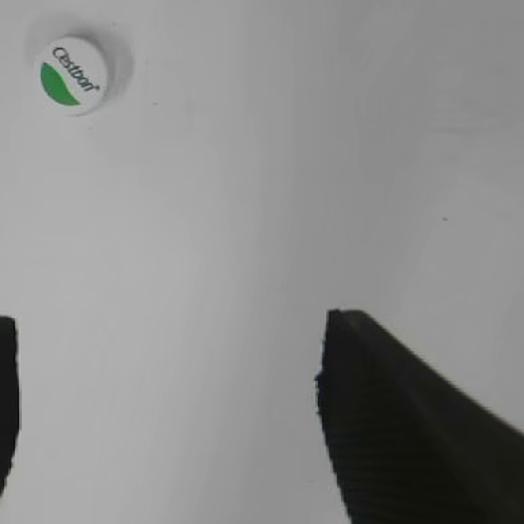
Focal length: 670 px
Operator: In the picture from the camera on the wrist, what's the up/down difference between the white cap and the gripper's direction line? Answer in millimetres.
Robot: Should be 22 mm up.
Operator: How deep is the white cap relative to the fingertips, in the gripper's pointing direction? Answer in millimetres.
Robot: About 162 mm.
Operator: Give the lateral move that would center the gripper on the white cap. Answer in millimetres.
Robot: Just about 36 mm left.
